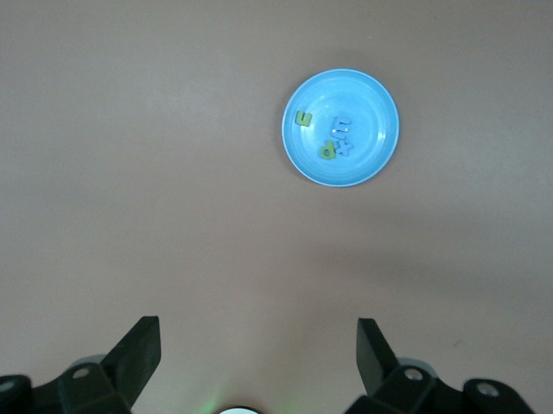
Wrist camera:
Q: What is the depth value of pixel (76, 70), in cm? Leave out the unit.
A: 61.4
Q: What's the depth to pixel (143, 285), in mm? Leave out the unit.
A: 683
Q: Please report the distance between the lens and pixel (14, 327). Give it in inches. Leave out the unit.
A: 28.4
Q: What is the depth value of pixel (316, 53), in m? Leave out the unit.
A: 0.581
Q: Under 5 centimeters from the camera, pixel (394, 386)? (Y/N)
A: N
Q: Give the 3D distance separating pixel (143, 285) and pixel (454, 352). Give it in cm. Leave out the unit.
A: 64.0
